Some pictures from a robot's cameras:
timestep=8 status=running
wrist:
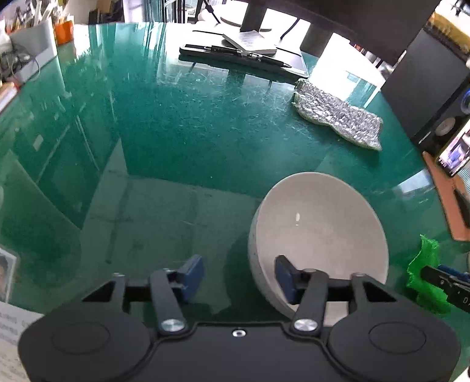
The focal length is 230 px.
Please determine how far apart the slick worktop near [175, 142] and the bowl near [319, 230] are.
~6.6 inches
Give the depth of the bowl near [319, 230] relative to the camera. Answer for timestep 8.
~7.1 inches
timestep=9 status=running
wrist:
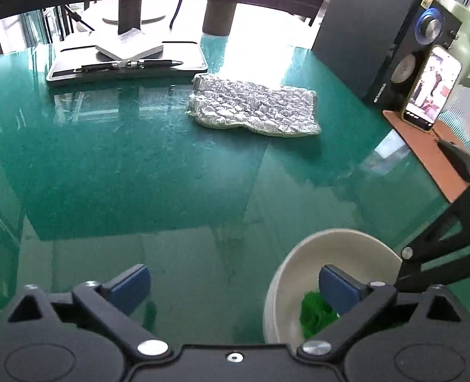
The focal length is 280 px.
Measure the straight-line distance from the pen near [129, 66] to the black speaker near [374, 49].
~15.1 inches
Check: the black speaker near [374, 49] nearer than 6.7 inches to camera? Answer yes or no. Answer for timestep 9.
No
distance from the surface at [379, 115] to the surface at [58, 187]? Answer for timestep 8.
~21.5 inches
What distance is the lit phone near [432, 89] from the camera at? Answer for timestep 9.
~15.1 inches
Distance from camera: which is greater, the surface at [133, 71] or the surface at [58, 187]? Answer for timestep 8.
The surface at [133, 71]
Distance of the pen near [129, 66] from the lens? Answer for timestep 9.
~12.9 inches
